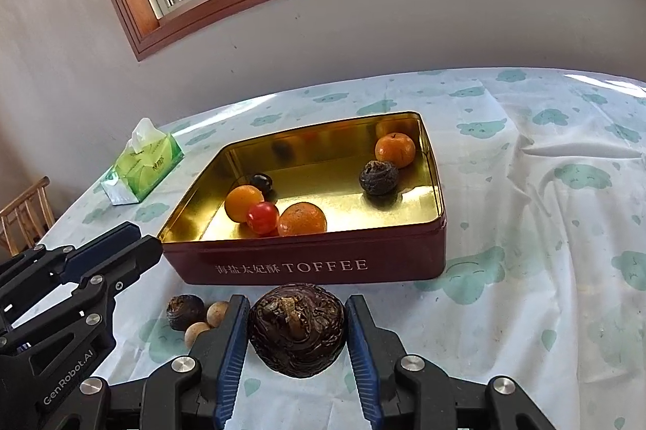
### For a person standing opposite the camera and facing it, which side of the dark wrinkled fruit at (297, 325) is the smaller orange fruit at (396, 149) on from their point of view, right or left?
Left.

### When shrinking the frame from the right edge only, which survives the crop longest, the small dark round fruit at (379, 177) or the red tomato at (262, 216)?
The red tomato.

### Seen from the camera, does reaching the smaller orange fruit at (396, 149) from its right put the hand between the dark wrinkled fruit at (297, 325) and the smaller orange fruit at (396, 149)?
No.

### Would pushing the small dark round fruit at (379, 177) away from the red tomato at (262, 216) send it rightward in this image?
Yes.

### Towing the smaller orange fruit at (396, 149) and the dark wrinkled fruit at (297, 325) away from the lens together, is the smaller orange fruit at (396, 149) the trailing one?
No.

